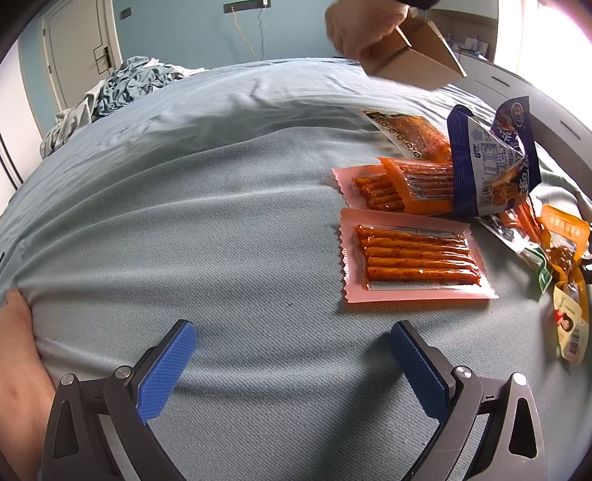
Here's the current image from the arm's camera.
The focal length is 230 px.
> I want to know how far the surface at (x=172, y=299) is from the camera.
The z-distance from the camera to the surface at (x=172, y=299) is 11.1 cm.
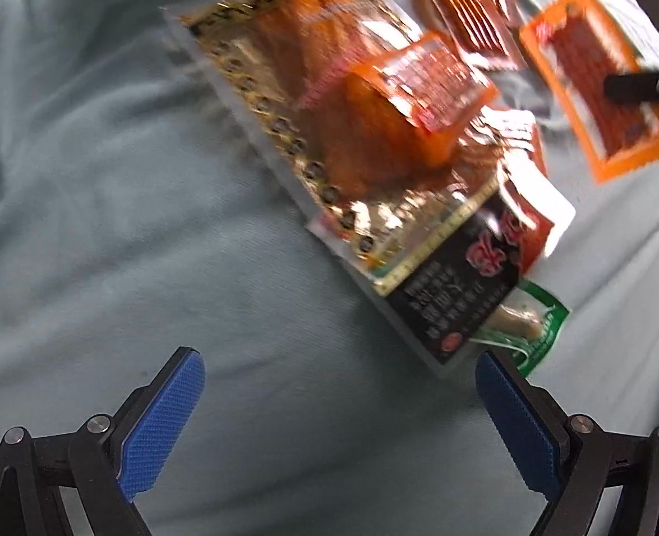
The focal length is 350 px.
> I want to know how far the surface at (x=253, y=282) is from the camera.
The z-distance from the camera to the surface at (x=253, y=282) is 14.9 cm.
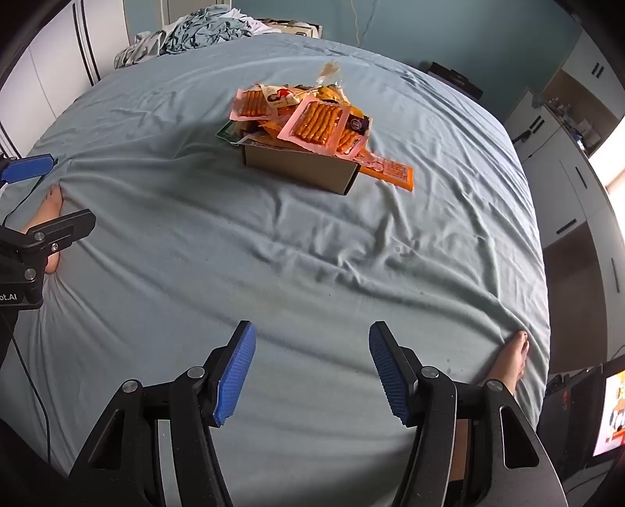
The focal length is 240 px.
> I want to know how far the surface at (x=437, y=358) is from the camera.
The z-distance from the camera to the surface at (x=437, y=358) is 33.0 cm.
